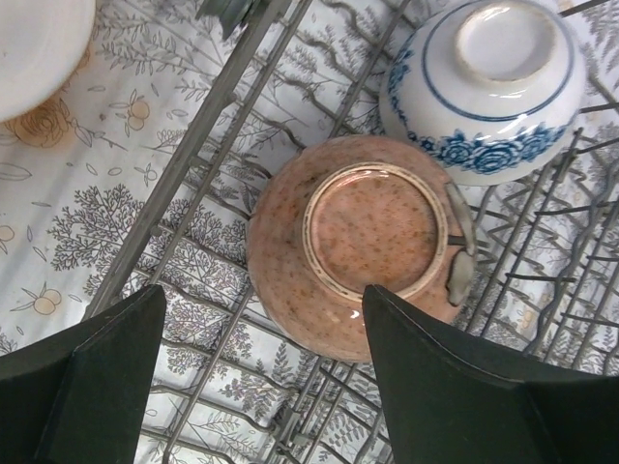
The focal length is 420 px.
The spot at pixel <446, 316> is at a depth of 206 millimetres.
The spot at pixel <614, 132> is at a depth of 411 millimetres.
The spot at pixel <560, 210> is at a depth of 352 millimetres.
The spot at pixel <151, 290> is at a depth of 129 millimetres.
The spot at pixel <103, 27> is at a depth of 213 millimetres.
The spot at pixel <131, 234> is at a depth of 229 millimetres.
